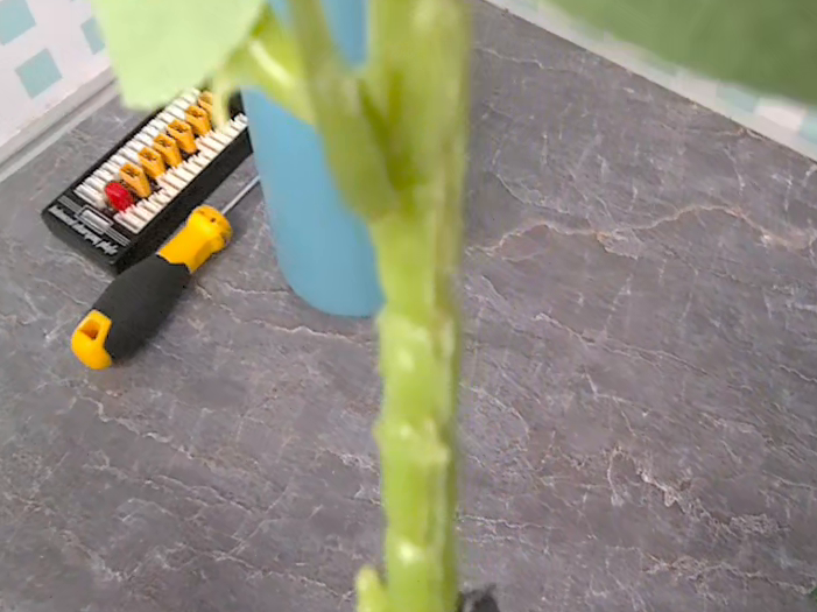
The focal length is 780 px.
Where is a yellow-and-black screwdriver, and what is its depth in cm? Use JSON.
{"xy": [135, 306], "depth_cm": 42.7}
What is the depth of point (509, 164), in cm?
50.9
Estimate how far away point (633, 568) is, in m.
0.36
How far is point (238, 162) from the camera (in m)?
0.51
